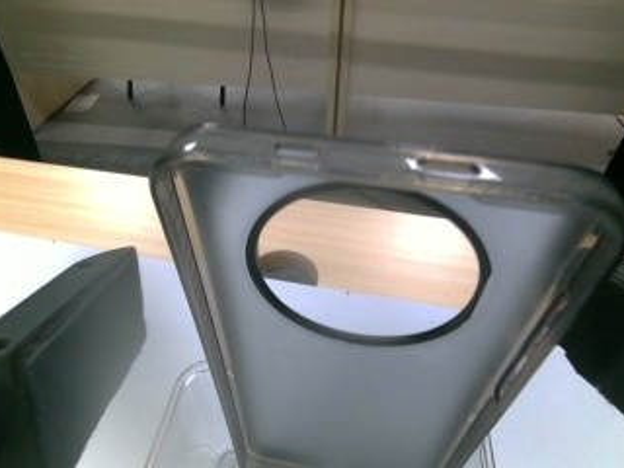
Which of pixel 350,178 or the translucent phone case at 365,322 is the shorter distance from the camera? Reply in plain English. Of the translucent phone case at 365,322 and pixel 350,178, the one nearer the lens is pixel 350,178.
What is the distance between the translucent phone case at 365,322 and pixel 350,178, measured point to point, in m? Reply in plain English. Measured in 3D, the distance from the translucent phone case at 365,322 to pixel 350,178 is 0.183 metres.
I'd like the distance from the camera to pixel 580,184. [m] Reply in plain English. Looking through the camera, pixel 580,184 is about 0.065 metres away.
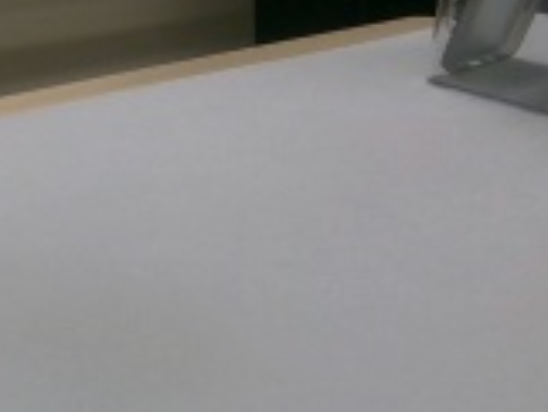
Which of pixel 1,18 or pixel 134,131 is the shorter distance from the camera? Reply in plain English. Of pixel 134,131 and pixel 1,18, the one nearer the lens is pixel 134,131.
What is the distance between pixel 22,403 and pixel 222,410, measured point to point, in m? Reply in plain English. Measured in 3D, the distance from pixel 22,403 to pixel 222,410 is 0.060 metres.
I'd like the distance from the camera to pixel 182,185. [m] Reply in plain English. Looking through the camera, pixel 182,185 is about 0.354 metres away.
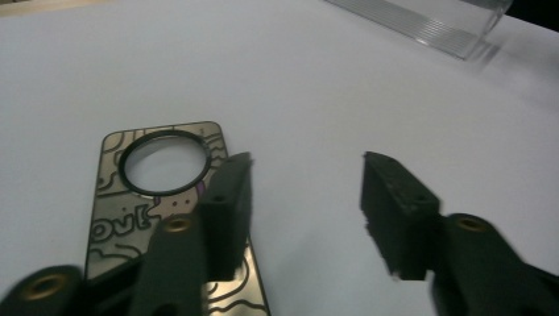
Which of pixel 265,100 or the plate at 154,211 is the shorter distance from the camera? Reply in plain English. Of the plate at 154,211 and pixel 265,100, the one nearer the lens is the plate at 154,211.
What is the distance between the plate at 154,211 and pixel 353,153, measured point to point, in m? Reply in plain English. Measured in 3D, the distance from the plate at 154,211 to pixel 353,153 is 0.147 metres.
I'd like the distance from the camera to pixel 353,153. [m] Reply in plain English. Looking through the camera, pixel 353,153 is about 0.222 metres away.
